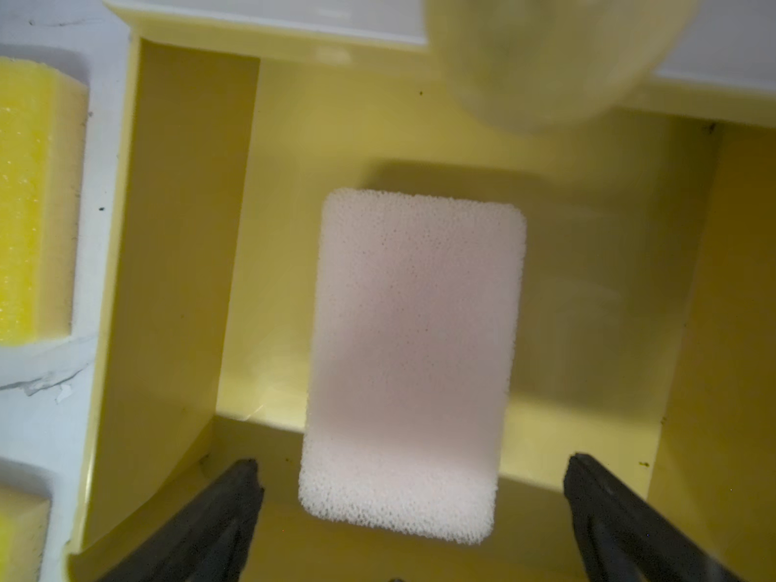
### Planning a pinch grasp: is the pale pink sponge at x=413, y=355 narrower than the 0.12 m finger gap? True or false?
True

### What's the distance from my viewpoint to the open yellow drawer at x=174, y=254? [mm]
111 mm

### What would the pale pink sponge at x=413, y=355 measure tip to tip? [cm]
11.1 cm

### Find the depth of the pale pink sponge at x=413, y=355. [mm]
115 mm

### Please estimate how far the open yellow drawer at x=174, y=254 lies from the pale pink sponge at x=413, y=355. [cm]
8.7 cm

